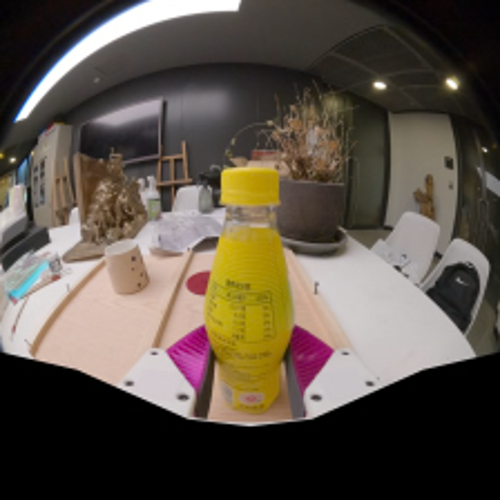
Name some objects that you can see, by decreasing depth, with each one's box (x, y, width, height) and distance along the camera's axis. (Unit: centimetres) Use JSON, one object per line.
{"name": "wooden easel", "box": [156, 141, 36, 64], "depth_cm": 232.0}
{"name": "black television", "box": [78, 100, 85, 63], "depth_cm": 190.7}
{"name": "white chair", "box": [172, 185, 27, 27], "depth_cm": 183.3}
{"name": "clear pump bottle", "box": [199, 179, 15, 35], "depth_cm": 99.4}
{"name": "crumpled white paper", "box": [150, 212, 71, 42], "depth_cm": 69.6}
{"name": "bronze sculpture", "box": [62, 154, 85, 107], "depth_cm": 64.7}
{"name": "dark plant pot", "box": [277, 179, 69, 64], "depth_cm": 51.1}
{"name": "beige spotted cup", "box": [105, 239, 45, 56], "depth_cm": 32.7}
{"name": "wooden tray", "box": [31, 250, 319, 172], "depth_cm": 23.5}

